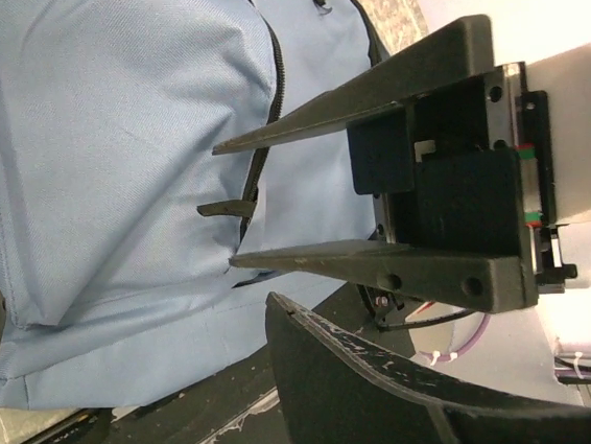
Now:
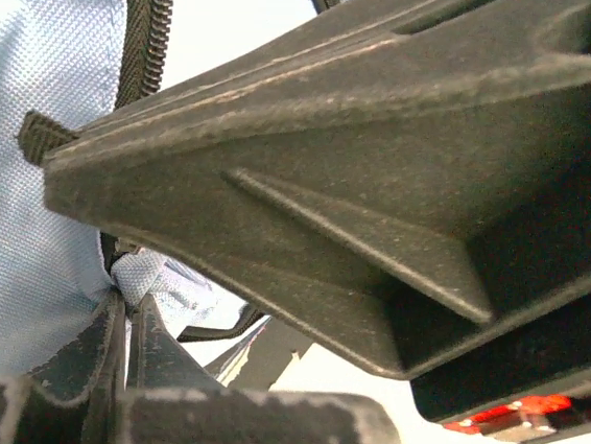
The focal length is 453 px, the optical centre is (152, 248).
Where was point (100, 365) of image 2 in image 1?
on the gripper
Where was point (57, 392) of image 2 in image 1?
on the gripper
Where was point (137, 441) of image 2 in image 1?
on the gripper
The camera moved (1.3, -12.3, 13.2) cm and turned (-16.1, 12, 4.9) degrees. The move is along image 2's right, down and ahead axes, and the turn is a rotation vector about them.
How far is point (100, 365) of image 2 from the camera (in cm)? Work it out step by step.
In image 1: it moves with the camera, so can't triangulate
Depth by eye ≈ 8.6 cm
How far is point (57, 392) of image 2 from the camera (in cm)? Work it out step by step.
In image 1: it moves with the camera, so can't triangulate
Depth by eye ≈ 7.1 cm
